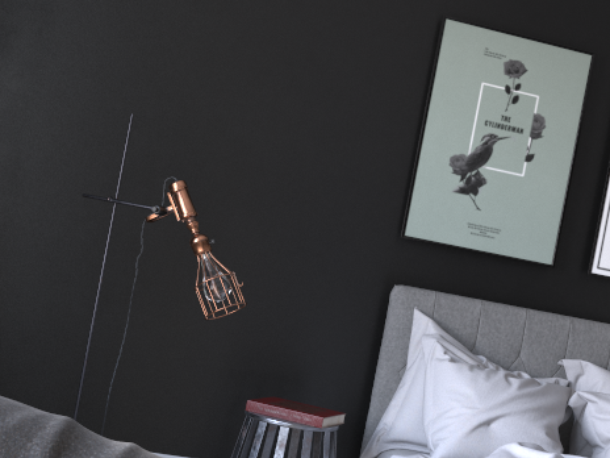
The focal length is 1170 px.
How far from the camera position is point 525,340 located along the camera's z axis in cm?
551

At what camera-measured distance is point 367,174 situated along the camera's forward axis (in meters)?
5.57

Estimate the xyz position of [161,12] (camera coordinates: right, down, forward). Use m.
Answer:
(-0.64, -0.97, 5.44)

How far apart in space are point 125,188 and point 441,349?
5.25ft

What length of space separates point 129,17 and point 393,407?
212 centimetres

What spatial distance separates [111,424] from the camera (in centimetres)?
543

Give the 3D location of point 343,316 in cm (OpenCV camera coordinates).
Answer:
(19, 42, 556)

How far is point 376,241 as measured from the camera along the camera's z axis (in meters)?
5.58

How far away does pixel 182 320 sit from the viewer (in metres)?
5.46

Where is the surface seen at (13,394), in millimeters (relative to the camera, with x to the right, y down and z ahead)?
(-1290, 741, 5372)

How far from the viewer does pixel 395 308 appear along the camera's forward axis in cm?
544

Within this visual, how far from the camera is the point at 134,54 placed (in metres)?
5.43

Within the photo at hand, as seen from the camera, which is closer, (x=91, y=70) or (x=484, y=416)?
(x=484, y=416)

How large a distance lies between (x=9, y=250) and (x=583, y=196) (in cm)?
272

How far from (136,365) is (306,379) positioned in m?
0.79

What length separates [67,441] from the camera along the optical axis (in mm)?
1501

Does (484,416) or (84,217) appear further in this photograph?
(84,217)

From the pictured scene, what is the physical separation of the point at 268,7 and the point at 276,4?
0.13 feet

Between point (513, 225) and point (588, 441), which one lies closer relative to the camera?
point (588, 441)

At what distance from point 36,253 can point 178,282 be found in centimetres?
63

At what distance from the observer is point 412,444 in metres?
5.19
